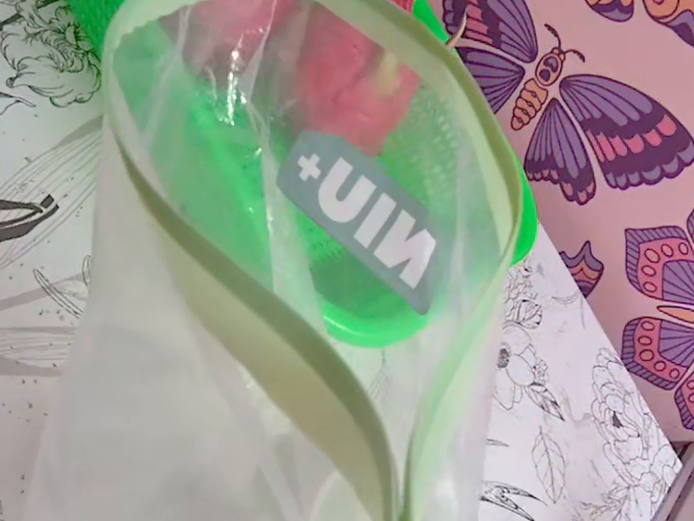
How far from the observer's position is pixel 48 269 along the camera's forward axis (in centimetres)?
40.0

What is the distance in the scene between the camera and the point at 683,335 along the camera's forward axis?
2.279 ft

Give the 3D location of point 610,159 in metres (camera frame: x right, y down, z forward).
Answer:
(0.267, -0.094, 0.699)

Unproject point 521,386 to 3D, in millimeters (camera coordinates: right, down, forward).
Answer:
(148, 101, 583)

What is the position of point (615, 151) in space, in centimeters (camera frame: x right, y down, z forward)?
(26.9, -10.1, 69.4)

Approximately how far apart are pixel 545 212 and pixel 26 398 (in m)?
0.561

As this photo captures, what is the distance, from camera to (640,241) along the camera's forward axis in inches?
27.57

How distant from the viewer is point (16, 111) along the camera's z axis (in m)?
0.433

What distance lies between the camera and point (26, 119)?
43.5cm

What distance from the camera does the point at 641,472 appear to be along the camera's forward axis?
2.067 feet

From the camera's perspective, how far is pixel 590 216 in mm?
728

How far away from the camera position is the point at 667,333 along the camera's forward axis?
27.72 inches

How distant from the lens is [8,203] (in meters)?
0.404
